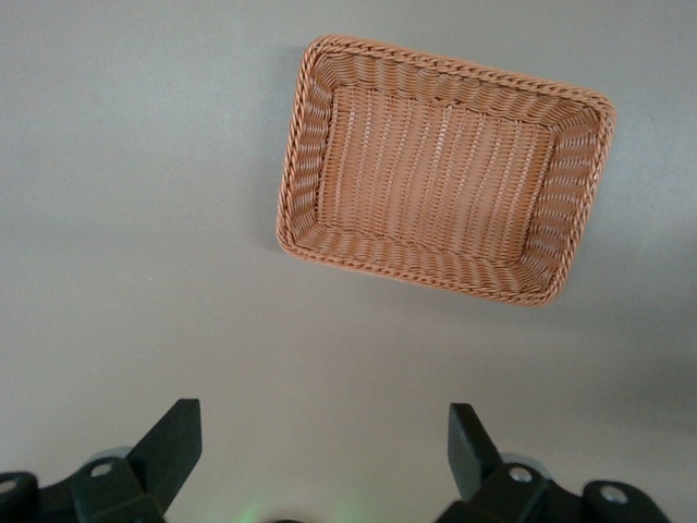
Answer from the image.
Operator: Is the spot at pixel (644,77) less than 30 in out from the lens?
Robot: Yes
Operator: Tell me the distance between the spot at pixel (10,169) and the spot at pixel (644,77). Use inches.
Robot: 31.2
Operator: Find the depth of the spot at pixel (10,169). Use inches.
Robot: 21.2
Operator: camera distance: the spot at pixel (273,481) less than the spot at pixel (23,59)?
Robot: No
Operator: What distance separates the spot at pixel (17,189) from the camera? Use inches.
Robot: 21.5
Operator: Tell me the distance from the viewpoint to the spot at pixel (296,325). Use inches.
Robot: 22.9
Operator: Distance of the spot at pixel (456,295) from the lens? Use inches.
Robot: 22.3
